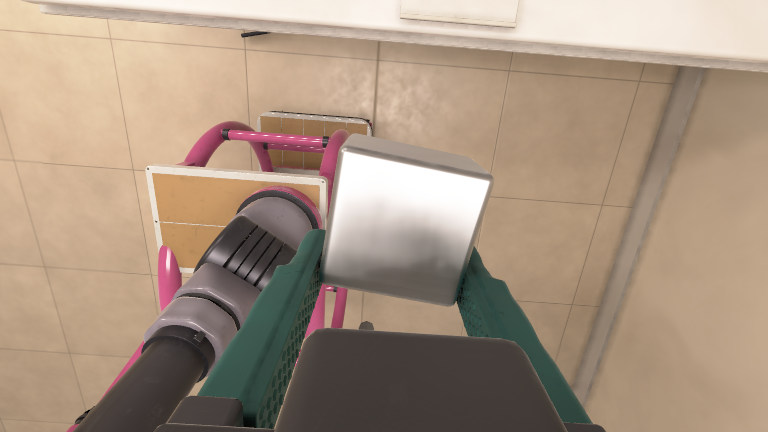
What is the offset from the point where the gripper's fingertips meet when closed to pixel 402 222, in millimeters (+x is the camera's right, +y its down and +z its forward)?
(4, -14, -45)

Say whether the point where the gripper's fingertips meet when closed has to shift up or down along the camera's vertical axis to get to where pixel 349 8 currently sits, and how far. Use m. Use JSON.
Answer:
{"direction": "up", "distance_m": 0.481}

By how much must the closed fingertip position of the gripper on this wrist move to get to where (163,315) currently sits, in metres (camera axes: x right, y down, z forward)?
(-0.262, 0.101, 0.236)

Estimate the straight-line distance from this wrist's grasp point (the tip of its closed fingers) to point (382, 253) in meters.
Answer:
0.041

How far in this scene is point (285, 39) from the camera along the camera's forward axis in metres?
1.534

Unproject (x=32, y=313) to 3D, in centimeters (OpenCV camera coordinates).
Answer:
(-208.5, 57.8, 203.9)

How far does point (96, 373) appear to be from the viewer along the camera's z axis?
7.171 ft

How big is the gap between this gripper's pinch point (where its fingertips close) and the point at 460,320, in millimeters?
1998

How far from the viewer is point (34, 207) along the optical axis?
1814 millimetres

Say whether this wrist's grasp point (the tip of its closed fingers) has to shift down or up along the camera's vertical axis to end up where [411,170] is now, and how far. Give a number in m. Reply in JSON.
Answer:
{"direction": "up", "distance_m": 0.032}

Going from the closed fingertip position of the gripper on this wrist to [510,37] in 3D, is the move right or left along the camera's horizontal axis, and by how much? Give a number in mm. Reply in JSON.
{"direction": "right", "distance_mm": 287}

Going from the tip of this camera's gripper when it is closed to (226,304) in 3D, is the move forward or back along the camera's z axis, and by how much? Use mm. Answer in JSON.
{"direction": "forward", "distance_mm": 283}

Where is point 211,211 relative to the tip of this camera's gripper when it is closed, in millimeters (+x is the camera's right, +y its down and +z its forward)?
(-377, -26, 579)

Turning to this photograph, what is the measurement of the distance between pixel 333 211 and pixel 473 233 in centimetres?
5.1

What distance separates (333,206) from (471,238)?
5.1 cm

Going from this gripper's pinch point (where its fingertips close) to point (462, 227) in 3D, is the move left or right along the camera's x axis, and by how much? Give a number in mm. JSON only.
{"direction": "right", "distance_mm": 26}

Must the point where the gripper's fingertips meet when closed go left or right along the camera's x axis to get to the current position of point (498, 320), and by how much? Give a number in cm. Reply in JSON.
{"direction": "right", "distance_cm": 3.3}

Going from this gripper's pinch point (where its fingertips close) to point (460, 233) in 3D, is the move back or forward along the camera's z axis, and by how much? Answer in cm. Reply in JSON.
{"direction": "back", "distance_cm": 4.4}

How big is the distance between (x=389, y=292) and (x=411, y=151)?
54 millimetres

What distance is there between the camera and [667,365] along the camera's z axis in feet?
4.996
